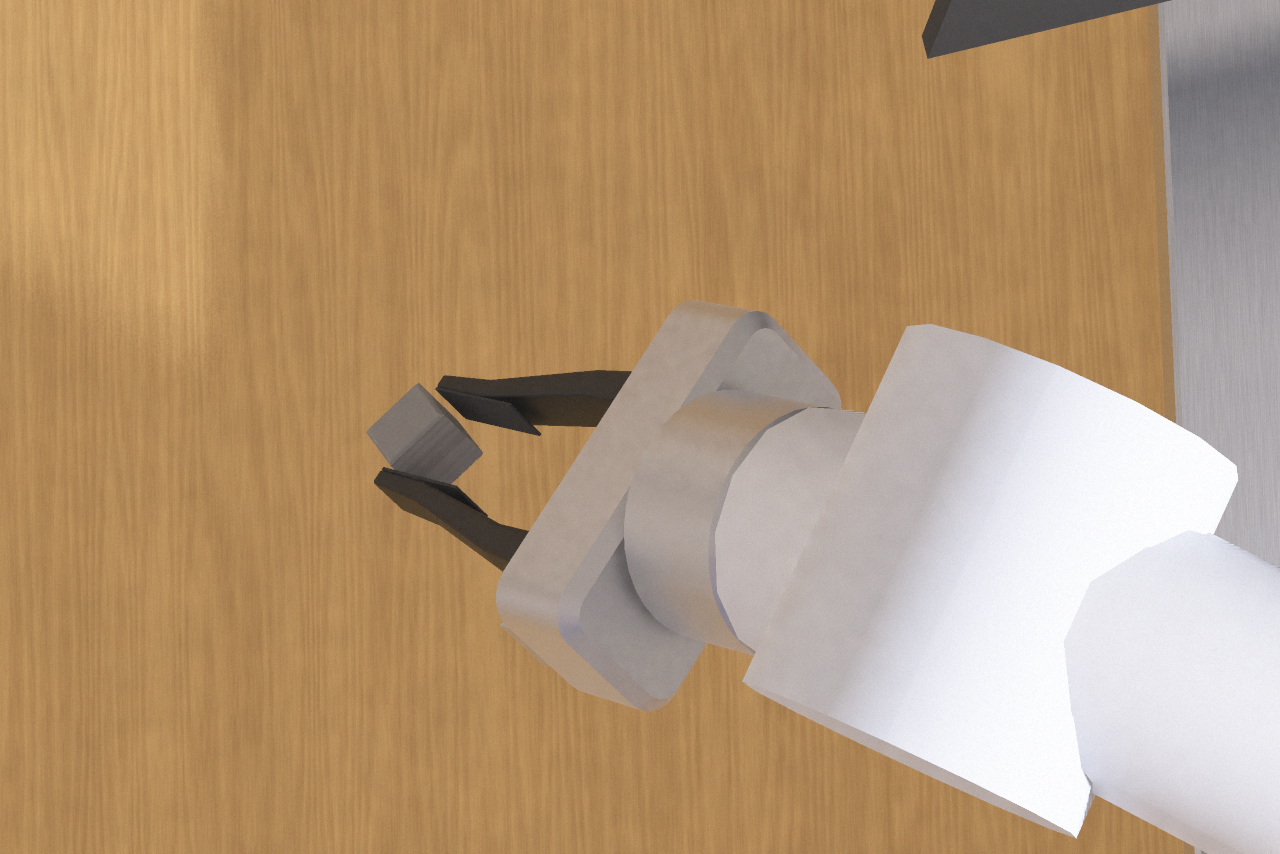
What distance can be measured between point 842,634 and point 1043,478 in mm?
65

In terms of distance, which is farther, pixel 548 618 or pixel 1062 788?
pixel 548 618

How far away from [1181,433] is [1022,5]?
25.1 cm

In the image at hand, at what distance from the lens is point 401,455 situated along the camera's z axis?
43.28 inches

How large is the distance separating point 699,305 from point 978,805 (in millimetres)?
911

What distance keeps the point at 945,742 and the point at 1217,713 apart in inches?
2.71

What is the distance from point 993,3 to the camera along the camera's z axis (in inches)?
42.61

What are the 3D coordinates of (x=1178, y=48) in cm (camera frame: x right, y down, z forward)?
(19.4, -13.6, 123.5)

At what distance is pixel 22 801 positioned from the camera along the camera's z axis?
1888 mm

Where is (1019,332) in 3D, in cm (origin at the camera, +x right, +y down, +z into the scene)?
(21.2, -5.3, 191.4)

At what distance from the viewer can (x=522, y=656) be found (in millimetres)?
1896

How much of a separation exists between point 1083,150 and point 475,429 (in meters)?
0.375

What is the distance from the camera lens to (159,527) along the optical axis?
1.903m

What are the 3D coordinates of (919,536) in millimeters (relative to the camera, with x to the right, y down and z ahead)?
(72, 28, 883)

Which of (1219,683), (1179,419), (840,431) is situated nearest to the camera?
(1219,683)

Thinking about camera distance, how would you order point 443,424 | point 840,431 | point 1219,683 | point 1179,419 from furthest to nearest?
point 1179,419
point 443,424
point 840,431
point 1219,683

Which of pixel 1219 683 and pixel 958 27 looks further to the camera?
pixel 958 27

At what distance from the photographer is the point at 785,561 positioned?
0.931 metres

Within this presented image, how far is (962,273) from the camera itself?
75.49 inches

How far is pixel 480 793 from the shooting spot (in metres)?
1.889

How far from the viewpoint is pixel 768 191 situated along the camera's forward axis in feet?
6.306

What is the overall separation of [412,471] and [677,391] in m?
0.132

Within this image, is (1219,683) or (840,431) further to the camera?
(840,431)
